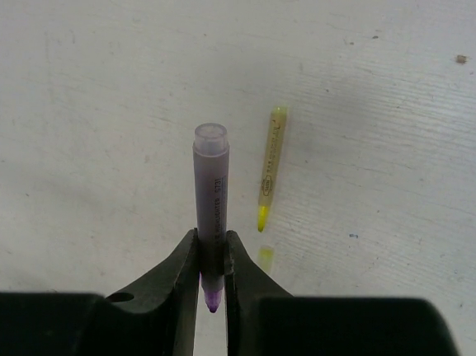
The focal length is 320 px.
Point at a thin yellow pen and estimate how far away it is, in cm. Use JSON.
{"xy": [270, 165], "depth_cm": 25.9}
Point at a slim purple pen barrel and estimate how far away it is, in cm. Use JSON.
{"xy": [211, 177], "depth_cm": 10.9}
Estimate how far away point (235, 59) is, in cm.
25.4
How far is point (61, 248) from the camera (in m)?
0.376
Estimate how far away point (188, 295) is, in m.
0.098
